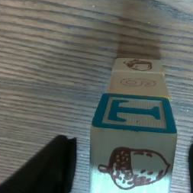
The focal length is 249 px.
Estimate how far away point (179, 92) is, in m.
0.17
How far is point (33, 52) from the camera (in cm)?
17.5
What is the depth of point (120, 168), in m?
0.09
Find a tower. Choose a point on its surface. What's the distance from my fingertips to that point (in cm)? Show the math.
Where the fingertips would meet: pixel (121, 150), depth ≈ 9.5 cm
Tower: pixel (132, 114), depth ≈ 9.6 cm
Forward = object depth - fingertip depth = 9.6 - 9.5 = 0.1 cm
Right of the fingertips ≈ 0.4 cm
Down from the fingertips ≈ -1.4 cm
Distance = √(forward² + right² + down²) = √(0.1² + 0.4² + (-1.4)²) = 1.5 cm
